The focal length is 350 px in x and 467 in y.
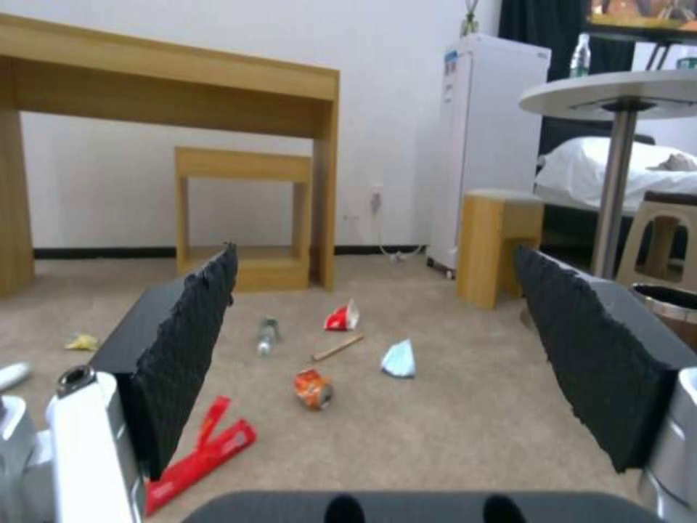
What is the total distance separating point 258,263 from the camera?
5.321 feet

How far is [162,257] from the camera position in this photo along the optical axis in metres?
1.943

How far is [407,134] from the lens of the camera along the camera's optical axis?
235.3 centimetres

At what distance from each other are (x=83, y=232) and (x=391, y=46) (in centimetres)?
194.3

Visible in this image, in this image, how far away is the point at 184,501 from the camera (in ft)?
2.013

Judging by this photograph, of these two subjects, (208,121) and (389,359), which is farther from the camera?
(208,121)

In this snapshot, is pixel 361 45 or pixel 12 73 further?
pixel 361 45

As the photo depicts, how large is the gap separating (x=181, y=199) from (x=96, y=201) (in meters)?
0.700

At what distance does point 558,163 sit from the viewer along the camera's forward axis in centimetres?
250.7

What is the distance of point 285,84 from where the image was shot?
146.3cm

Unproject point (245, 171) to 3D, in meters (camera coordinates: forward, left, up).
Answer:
(1.495, 0.450, 0.291)

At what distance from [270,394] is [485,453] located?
0.530 m

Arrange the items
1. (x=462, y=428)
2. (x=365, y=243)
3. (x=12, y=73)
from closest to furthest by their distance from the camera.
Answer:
(x=462, y=428)
(x=12, y=73)
(x=365, y=243)

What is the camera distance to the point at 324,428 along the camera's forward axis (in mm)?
810

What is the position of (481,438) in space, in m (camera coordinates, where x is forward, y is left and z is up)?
(0.824, -0.312, -0.314)

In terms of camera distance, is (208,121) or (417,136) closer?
(208,121)

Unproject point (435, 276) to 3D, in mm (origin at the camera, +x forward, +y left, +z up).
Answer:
(2036, -500, -64)

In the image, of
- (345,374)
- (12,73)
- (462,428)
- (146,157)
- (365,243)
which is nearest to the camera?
(462,428)

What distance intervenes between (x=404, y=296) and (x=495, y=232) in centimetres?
46.5

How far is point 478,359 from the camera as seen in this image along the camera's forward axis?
1.172m

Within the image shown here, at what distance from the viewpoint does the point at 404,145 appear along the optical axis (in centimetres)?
235.6

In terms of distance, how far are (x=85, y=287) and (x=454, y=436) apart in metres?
1.534

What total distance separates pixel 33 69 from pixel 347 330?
1473mm
